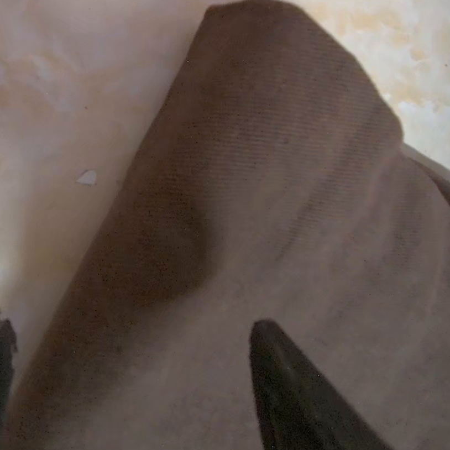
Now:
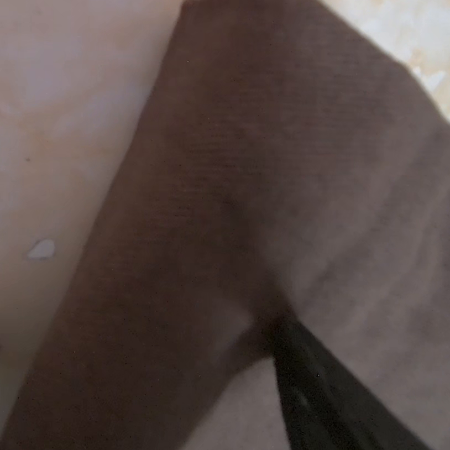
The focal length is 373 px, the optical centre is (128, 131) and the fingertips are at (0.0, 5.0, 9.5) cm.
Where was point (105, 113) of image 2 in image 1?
[142, 82]
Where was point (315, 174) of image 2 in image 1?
[298, 117]
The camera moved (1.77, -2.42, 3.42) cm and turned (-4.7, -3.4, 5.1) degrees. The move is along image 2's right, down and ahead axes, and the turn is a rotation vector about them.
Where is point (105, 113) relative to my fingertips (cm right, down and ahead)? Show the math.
In image 1: (142, 82)
Lens distortion: small
Corrected for the turn = (142, 82) rotated by (4.7, 3.4, -5.1) degrees = (159, 48)
Parallax in y = 48 − 113 = -65 px
Pixels from centre = 48 − 131 = -83 px
Depth = (focal length × move down − pixels from centre × move ahead) / parallax = (373 × (-2.42) − (-83) × 3.42) / (-65) = (-902.66 − (-283.86)) / (-65) = -618.8 / (-65) = 9.5 cm
Right of the camera = (x − centre x) × depth / focal length = (105 − 128) × 9.5 / 373 = -0.6 cm
Down from the camera = (y − centre y) × depth / focal length = (113 − 131) × 9.5 / 373 = -0.5 cm
Offset = (right, down, depth) − fingertips = (-0.6, -0.5, 9.5) − (0.0, 5.0, 9.5) = (-0.6, -5.5, 0.0) cm
If I closed now, would that point be between the fingertips? no
